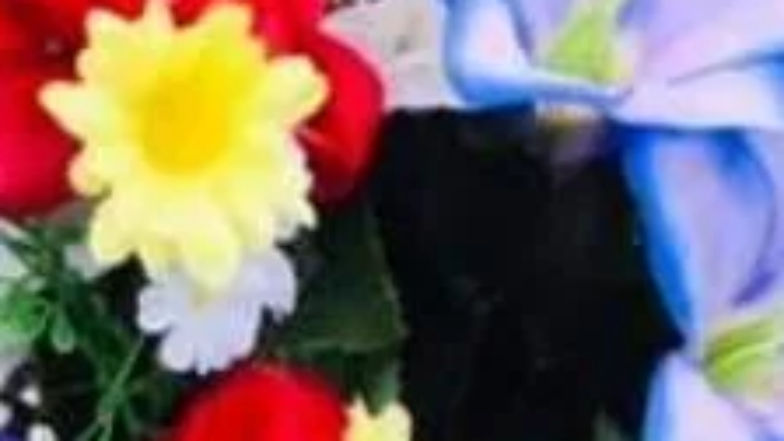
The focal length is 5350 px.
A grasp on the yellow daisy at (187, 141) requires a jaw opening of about 0.08 m.
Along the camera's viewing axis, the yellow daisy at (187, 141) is 1.53 m out.
